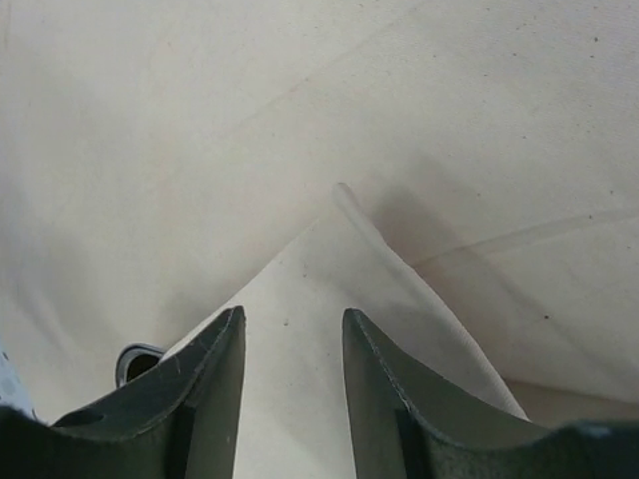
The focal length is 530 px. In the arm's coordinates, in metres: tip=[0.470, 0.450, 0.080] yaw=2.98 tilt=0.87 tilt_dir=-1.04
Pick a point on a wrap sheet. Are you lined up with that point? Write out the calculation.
Wrap sheet: at (504, 86)
Spot straight below the gripper: (334, 298)
Error right in the image ≈ 0.038 m
Error up in the image ≈ 0.065 m
Image right, in the arm's axes = (cos(yaw), sin(yaw)) = (cos(2.98), sin(2.98)) = (-0.987, 0.161)
Image up, in the arm's axes = (-sin(yaw), cos(yaw)) = (-0.161, -0.987)
Move = error right * image right + error up * image up = 0.038 * (-0.987, 0.161) + 0.065 * (-0.161, -0.987) = (-0.048, -0.058) m
New position = tip + move = (0.470, 0.450) + (-0.048, -0.058) = (0.422, 0.392) m
Distance to move = sqrt((-0.048)^2 + (-0.058)^2) = 0.075 m
Lined up (within 0.02 m)? 0.075 >= 0.02, so no
